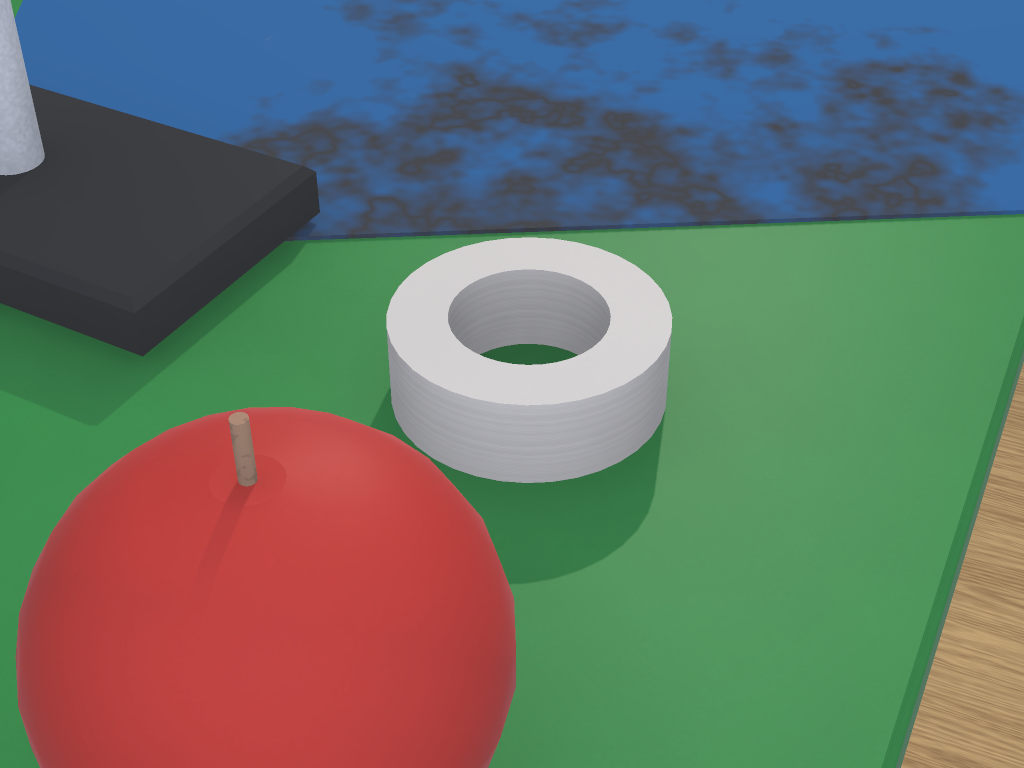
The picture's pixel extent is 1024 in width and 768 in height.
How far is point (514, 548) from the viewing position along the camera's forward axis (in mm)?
273

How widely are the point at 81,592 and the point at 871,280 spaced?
208 mm

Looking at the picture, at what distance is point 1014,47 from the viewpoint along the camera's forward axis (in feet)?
1.405

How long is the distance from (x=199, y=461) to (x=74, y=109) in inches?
7.90

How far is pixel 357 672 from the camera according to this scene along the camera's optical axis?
0.597 feet

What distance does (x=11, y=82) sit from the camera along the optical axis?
1.093 ft

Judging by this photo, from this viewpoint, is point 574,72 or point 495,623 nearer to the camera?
point 495,623

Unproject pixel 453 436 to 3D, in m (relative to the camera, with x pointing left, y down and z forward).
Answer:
(0.011, 0.010, 0.285)

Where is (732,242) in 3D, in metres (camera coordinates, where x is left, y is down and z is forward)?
(-0.051, -0.033, 0.352)

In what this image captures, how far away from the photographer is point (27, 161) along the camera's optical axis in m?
0.345

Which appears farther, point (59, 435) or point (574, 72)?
point (574, 72)

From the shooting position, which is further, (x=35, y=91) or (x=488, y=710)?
(x=35, y=91)

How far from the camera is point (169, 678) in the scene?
179 millimetres

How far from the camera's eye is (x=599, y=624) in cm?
25.8

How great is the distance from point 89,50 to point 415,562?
0.938 ft

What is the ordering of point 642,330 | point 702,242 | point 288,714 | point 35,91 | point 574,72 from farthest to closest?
point 574,72 > point 35,91 > point 702,242 > point 642,330 > point 288,714

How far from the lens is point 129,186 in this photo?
341 mm

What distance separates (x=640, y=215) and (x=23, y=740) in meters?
0.188

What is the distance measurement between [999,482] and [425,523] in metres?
1.445

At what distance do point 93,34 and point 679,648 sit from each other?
277 mm

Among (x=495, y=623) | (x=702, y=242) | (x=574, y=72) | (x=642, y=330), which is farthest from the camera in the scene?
(x=574, y=72)

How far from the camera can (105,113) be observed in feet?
1.207

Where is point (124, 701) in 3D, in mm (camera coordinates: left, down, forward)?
(46, 38, 181)
